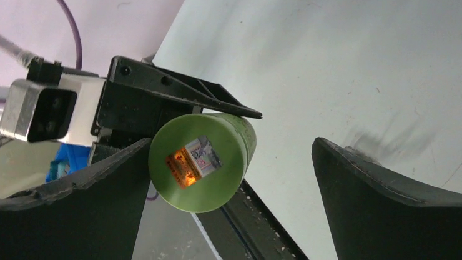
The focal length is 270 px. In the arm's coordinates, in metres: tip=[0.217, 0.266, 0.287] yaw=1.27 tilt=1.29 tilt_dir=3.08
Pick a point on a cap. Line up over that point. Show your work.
Cap: pixel (233, 147)
Where the gripper would land: (233, 141)
Error right in the image ≈ 0.013 m
Error up in the image ≈ -0.007 m
Image right, in the arm's axes = (cos(yaw), sin(yaw)) = (cos(1.27), sin(1.27)) = (0.296, 0.955)
Image up, in the arm's axes = (-sin(yaw), cos(yaw)) = (-0.955, 0.296)
Move = error right × image right + error up × image up = 0.013 × (0.296, 0.955) + (-0.007) × (-0.955, 0.296) = (0.011, 0.010) m
Goal = tip + move = (0.217, 0.266) + (0.011, 0.010) = (0.228, 0.276) m
Length of the move = √(0.011² + 0.010²) = 0.015 m
Lined up before moving (within 0.02 m)? 0.015 < 0.02, so yes
